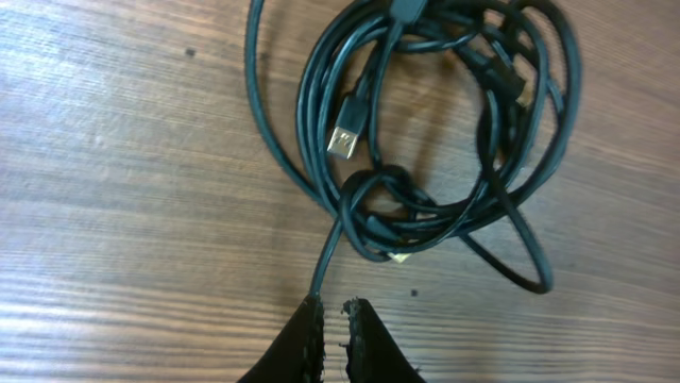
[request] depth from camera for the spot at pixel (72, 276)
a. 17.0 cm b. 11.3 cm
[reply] a.
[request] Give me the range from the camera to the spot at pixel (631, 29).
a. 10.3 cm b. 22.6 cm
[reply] b.
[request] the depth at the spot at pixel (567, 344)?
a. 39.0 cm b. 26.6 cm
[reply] b.
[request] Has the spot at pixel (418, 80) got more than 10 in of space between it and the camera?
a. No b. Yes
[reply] a.
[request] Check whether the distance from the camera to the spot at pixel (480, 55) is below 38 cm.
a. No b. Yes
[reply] b.
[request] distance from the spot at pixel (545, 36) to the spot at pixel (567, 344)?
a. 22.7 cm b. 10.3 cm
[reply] a.
